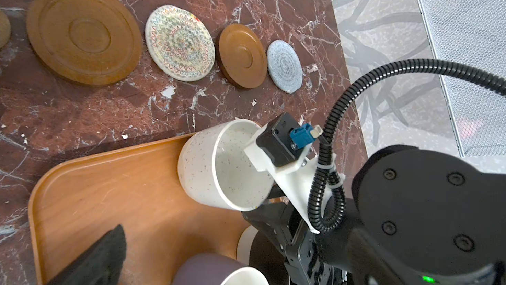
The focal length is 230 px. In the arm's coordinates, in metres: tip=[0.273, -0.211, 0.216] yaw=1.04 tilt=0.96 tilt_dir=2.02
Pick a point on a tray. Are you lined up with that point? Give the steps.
Tray: pixel (106, 190)
Where the gripper would land if lowered straight down: (112, 208)
Offset right in the image: about -0.007 m
Offset up in the image: about 0.017 m
Image right, in the arm's axes = (cos(yaw), sin(yaw)) = (cos(1.04), sin(1.04)) = (0.506, 0.862)
Image up, in the arm's axes = (-sin(yaw), cos(yaw)) = (-0.862, 0.506)
Move = offset right * image right + offset up * image up = -0.007 * (0.506, 0.862) + 0.017 * (-0.862, 0.506) = (-0.018, 0.003) m
Goal = tip + move = (0.273, -0.211) + (-0.018, 0.003) = (0.255, -0.208) m
Length of the move = sqrt((-0.018)^2 + 0.003^2) = 0.018 m
Lined up (within 0.02 m)? 0.018 < 0.02, so yes
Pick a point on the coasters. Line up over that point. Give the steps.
Coasters: pixel (180, 43)
Where the gripper would land if lowered straight down: (112, 208)
Offset right in the image: about 0.059 m
Offset up in the image: about 0.203 m
Image right, in the arm's axes = (cos(yaw), sin(yaw)) = (cos(1.04), sin(1.04)) = (0.506, 0.862)
Image up, in the arm's axes = (-sin(yaw), cos(yaw)) = (-0.862, 0.506)
Move = offset right * image right + offset up * image up = 0.059 * (0.506, 0.862) + 0.203 * (-0.862, 0.506) = (-0.145, 0.154) m
Goal = tip + move = (0.273, -0.211) + (-0.145, 0.154) = (0.128, -0.057) m
Length of the move = sqrt((-0.145)^2 + 0.154^2) = 0.212 m
Lined up to begin with (within 0.02 m)? 0.212 >= 0.02, so no
